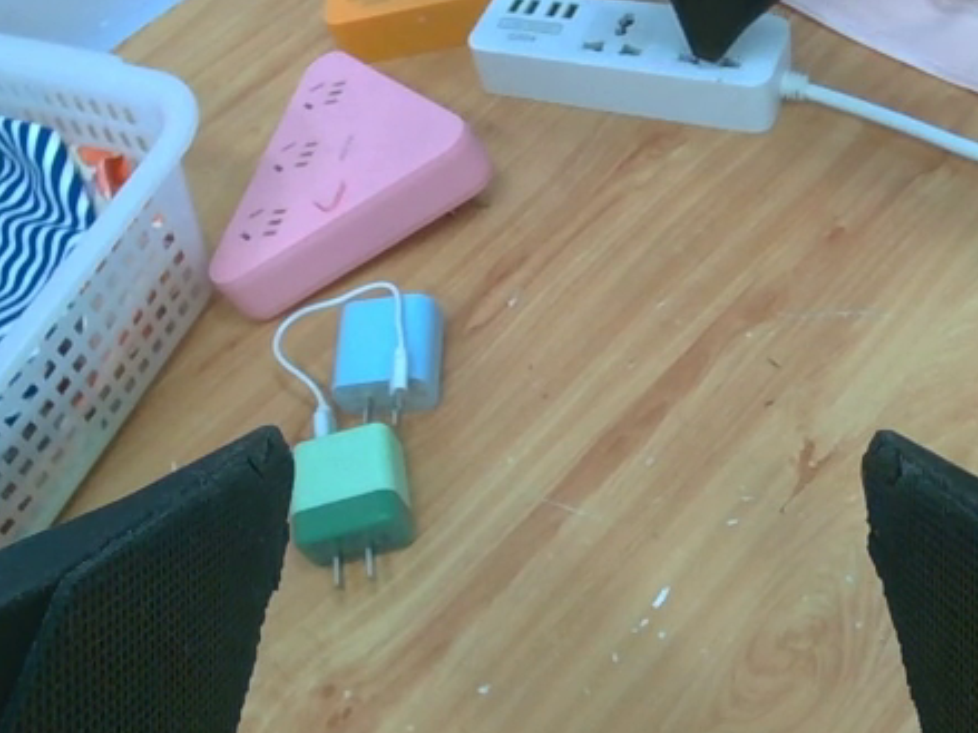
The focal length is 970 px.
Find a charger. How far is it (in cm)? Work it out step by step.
Location: (366, 393)
Edge pixels: (385, 410), (391, 297)
Apparent span = sqrt((391 - 385)^2 + (410 - 297)^2) = 113 px
True span: about 4.8 cm
Distance from the camera = focal length * true span / apparent span = 970 * 4.8 / 113 = 41.2 cm
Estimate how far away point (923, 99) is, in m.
0.45
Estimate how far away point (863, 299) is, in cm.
39.8
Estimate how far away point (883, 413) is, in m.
0.37
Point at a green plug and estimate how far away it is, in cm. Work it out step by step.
Location: (353, 511)
Edge pixels: (336, 433), (356, 554)
Apparent span = sqrt((356 - 336)^2 + (554 - 433)^2) = 123 px
True span: about 4.7 cm
Distance from the camera = focal length * true span / apparent span = 970 * 4.7 / 123 = 37.1 cm
